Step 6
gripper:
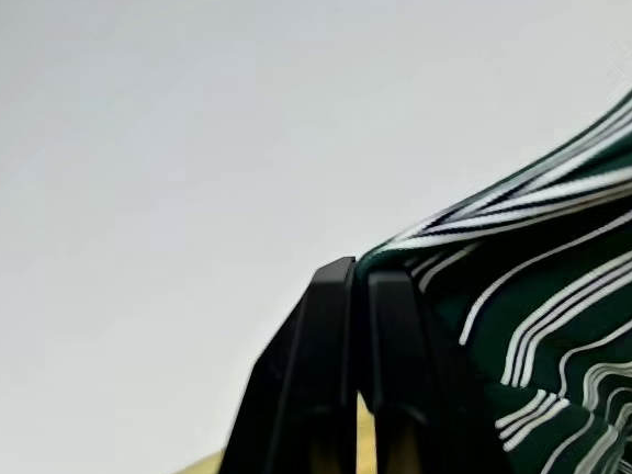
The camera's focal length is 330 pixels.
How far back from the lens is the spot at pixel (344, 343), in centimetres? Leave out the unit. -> 6.0
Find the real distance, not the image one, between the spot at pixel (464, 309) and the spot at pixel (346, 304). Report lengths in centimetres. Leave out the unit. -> 4.0
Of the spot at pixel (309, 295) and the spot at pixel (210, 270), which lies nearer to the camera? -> spot at pixel (309, 295)
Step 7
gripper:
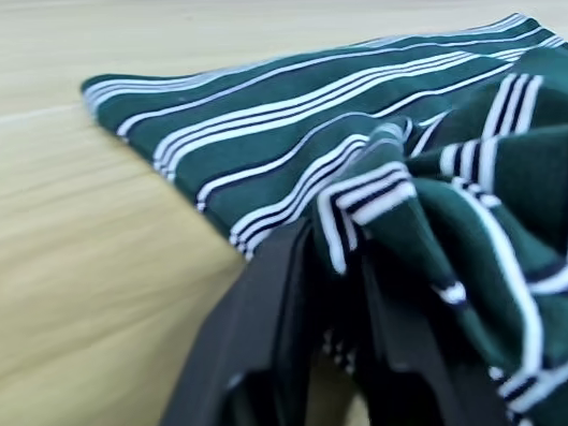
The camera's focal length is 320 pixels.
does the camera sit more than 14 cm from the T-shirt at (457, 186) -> No
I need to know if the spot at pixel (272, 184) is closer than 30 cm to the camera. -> Yes
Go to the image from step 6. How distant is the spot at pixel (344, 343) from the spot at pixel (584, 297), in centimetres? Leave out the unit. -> 7.2
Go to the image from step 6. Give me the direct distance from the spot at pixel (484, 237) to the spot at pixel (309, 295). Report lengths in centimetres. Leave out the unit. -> 4.4
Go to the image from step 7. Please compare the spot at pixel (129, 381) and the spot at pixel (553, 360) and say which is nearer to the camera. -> spot at pixel (553, 360)
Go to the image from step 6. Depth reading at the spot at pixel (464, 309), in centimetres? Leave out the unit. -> 8.8
